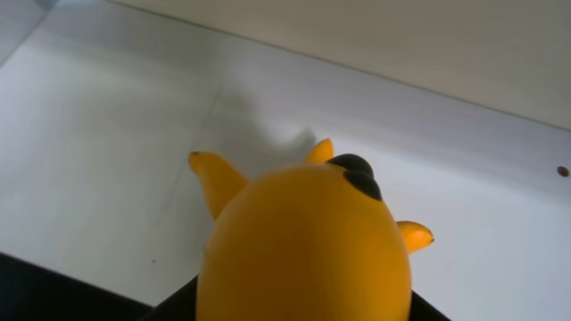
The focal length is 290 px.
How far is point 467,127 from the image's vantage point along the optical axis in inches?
8.08

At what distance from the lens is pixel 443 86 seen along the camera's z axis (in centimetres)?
21.0

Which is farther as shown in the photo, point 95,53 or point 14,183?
point 95,53

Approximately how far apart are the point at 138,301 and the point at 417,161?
19.1 cm

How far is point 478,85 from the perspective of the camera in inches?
7.84

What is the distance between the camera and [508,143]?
202mm

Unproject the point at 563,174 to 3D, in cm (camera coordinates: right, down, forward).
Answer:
(19.3, 0.9, 19.5)

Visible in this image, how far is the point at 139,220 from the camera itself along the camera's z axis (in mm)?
175

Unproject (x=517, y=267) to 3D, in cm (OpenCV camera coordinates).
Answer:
(14.2, 6.3, 17.1)

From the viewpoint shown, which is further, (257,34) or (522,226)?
(257,34)

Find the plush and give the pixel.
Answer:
[303,254]

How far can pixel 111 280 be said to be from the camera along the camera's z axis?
16.2 centimetres

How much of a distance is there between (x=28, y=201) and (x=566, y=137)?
0.36 meters

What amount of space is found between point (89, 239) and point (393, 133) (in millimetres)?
205

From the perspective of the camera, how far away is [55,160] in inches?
7.41

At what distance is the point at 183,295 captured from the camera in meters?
0.06

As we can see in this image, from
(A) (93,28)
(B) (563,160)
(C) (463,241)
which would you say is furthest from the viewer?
(A) (93,28)

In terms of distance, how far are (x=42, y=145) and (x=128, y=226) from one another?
0.09 metres
